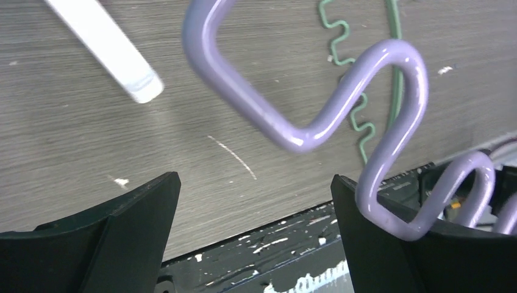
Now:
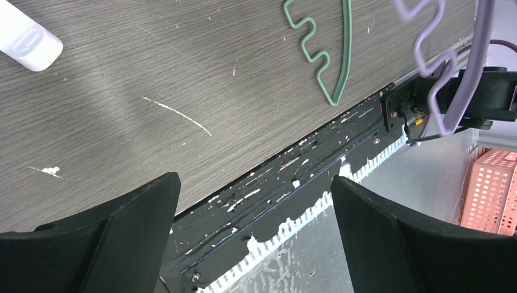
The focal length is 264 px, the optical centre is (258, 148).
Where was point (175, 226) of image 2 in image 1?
[204, 255]
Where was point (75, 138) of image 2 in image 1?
[147, 159]
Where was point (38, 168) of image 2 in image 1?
[113, 178]
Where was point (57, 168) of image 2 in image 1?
[127, 181]
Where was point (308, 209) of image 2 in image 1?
[328, 269]
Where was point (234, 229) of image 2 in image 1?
[255, 271]
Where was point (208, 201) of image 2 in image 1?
[239, 238]
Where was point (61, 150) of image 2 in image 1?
[134, 166]
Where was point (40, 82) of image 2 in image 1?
[137, 110]
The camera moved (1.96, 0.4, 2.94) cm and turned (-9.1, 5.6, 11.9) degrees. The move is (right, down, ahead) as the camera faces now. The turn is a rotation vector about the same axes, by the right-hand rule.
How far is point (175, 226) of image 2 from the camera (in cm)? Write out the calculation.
In image 1: (204, 255)
Lens distortion: small
With the camera's turn undone = (204, 255) rotated by (9.1, -5.6, -11.9) degrees = (199, 222)
Shift in x = 199 - 175 = 24 px
Pixels from centre = 199 - 258 = -59 px
Depth = (focal length × move right - pixels from centre × move ahead) / shift = (264 × 1.96 - (-59) × 2.94) / 24 = (517.44 - (-173.46)) / 24 = 690.9 / 24 = 28.8 cm
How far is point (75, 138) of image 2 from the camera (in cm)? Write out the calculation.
In image 1: (147, 159)
Lens distortion: small
With the camera's turn undone = (147, 159) rotated by (9.1, -5.6, -11.9) degrees = (116, 143)
Shift in x = 116 - 75 = 41 px
Pixels from centre = 116 - 258 = -142 px
Depth = (focal length × move right - pixels from centre × move ahead) / shift = (264 × 1.96 - (-142) × 2.94) / 41 = (517.44 - (-417.48)) / 41 = 934.92 / 41 = 22.8 cm
